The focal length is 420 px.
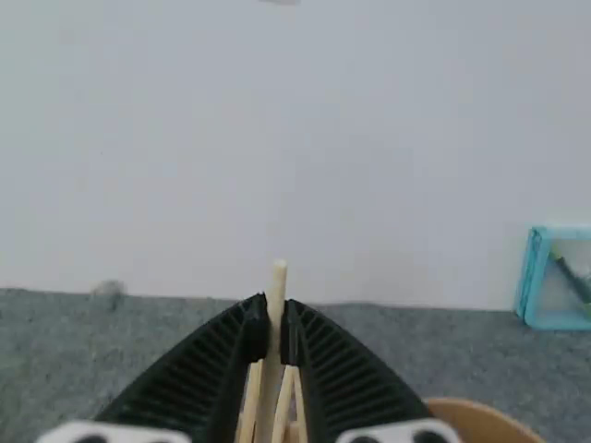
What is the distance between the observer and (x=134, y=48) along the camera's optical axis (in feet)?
1.292

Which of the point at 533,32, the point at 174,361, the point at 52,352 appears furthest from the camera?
the point at 52,352

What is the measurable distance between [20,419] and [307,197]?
1.144ft

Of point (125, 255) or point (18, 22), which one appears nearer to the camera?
point (18, 22)

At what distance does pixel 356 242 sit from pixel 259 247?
0.374ft

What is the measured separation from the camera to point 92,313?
51.1 centimetres

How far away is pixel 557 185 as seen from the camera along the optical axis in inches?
17.54

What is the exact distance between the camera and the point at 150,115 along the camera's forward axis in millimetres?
424

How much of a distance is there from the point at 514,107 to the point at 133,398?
435 mm

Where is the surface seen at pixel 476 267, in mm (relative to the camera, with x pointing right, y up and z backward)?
(219, -59, -499)

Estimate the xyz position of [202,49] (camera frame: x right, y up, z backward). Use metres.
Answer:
(-0.082, 0.156, -0.391)

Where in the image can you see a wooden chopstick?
(275,287)

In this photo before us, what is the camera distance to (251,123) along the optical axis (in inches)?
16.69

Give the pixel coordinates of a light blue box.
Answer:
(559,278)

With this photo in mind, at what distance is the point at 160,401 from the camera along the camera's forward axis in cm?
8.2

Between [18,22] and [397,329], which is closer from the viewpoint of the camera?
[18,22]

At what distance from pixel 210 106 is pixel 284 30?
0.333 ft

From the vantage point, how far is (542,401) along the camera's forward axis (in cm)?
40.5

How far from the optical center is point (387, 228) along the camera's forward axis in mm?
479
